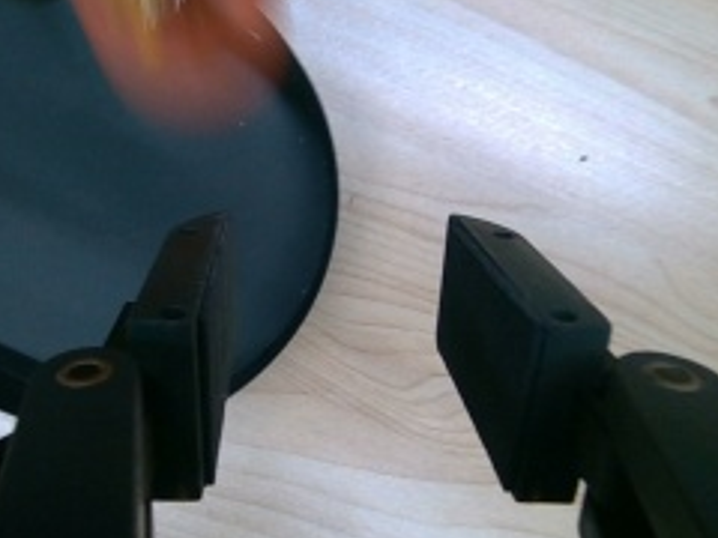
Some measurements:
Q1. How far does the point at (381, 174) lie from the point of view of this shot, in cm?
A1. ~23.8cm

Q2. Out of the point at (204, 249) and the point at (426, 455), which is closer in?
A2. the point at (204, 249)

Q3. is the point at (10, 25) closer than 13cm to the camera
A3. no

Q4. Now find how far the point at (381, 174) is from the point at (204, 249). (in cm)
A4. ~15.2cm

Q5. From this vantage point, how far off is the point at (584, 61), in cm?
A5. ~24.4cm

